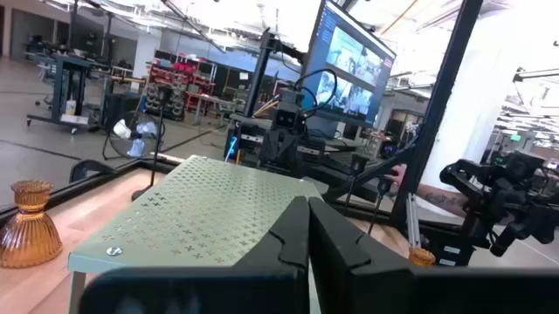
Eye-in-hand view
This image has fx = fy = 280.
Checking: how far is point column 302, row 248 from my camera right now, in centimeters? Point column 302, row 248 sits about 6.7 centimeters away.
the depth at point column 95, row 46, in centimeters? 383.0 centimeters or so.
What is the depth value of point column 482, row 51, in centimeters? Point column 482, row 51 sits about 310.9 centimeters away.
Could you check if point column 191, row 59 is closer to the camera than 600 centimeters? yes
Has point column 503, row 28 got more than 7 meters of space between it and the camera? no
